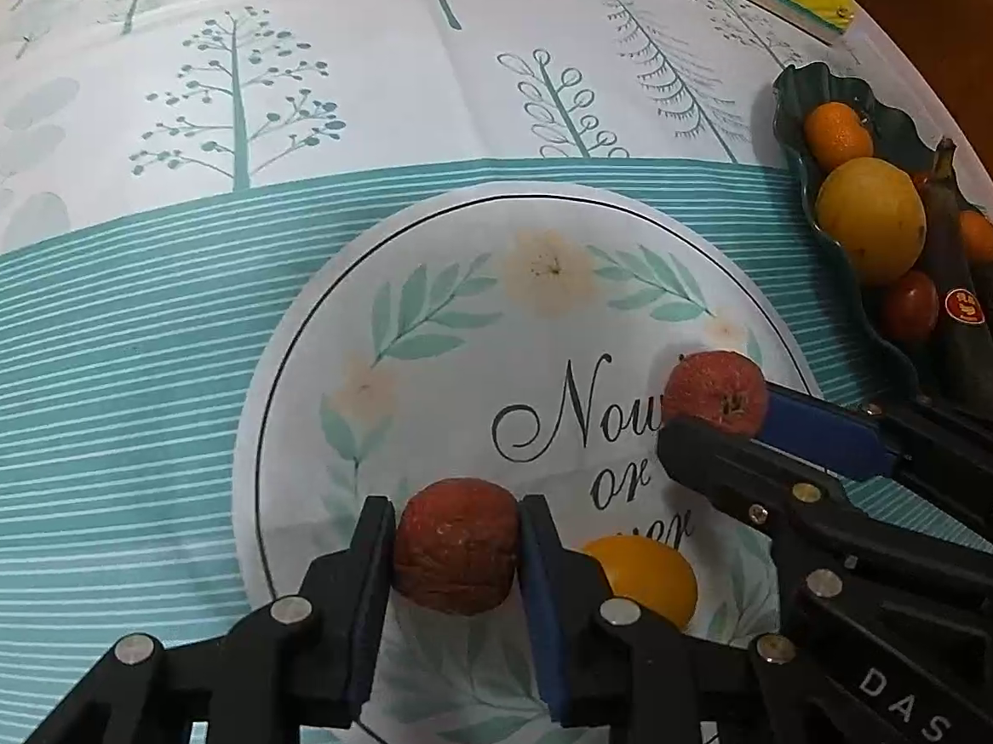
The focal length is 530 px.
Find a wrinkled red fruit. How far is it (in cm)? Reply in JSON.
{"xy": [456, 545], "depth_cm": 10.2}
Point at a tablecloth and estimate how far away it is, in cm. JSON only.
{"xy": [107, 333], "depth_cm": 13.9}
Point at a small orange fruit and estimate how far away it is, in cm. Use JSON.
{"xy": [649, 575], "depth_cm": 11.0}
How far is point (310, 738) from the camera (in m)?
0.111
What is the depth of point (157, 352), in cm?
13.9
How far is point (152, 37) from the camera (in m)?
0.185
